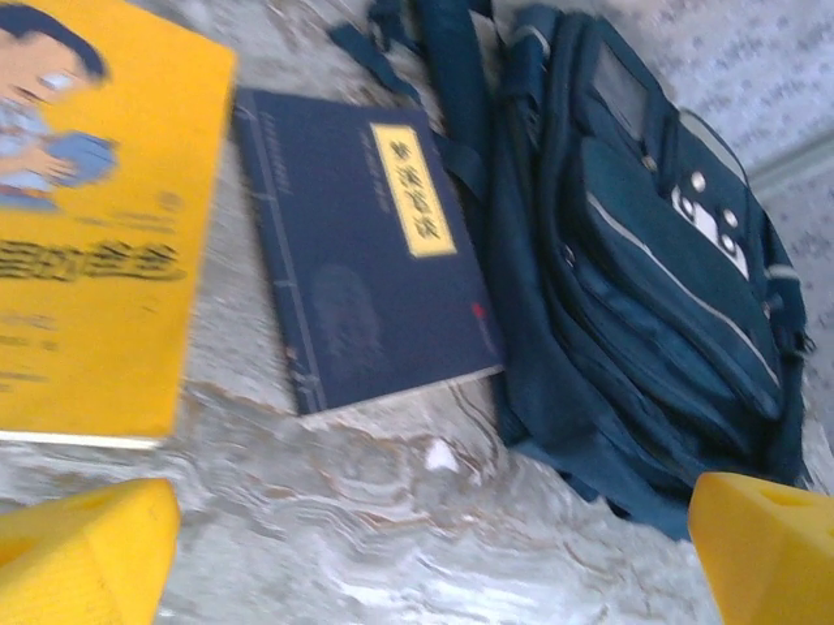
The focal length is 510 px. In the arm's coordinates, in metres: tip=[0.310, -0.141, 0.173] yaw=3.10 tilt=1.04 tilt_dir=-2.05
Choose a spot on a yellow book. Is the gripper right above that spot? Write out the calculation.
Yellow book: at (91, 222)
Where the gripper would land: (208, 534)
Gap right in the picture ≈ -0.072 m
Gap up in the picture ≈ 0.115 m
Picture right, in the arm's axes = (cos(yaw), sin(yaw)) = (cos(3.10), sin(3.10)) = (-0.999, 0.042)
Picture up, in the arm's axes = (-sin(yaw), cos(yaw)) = (-0.042, -0.999)
Move = gap right × picture right + gap up × picture up = -0.072 × (-0.999, 0.042) + 0.115 × (-0.042, -0.999) = (0.067, -0.118) m
New position = tip + move = (0.310, -0.141) + (0.067, -0.118) = (0.377, -0.259) m
Distance to move = √(0.067² + (-0.118)²) = 0.136 m
Lined up (within 0.02 m)? 0.136 ≥ 0.02, so no
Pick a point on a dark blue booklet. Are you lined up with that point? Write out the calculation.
Dark blue booklet: at (365, 248)
Where the gripper would land: (208, 534)
Gap right in the picture ≈ 0.055 m
Gap up in the picture ≈ 0.150 m
Picture right, in the arm's axes = (cos(yaw), sin(yaw)) = (cos(3.10), sin(3.10)) = (-0.999, 0.042)
Picture up, in the arm's axes = (-sin(yaw), cos(yaw)) = (-0.042, -0.999)
Move = gap right × picture right + gap up × picture up = 0.055 × (-0.999, 0.042) + 0.150 × (-0.042, -0.999) = (-0.061, -0.148) m
New position = tip + move = (0.310, -0.141) + (-0.061, -0.148) = (0.249, -0.289) m
Distance to move = √((-0.061)² + (-0.148)²) = 0.160 m
Lined up (within 0.02 m)? 0.160 ≥ 0.02, so no
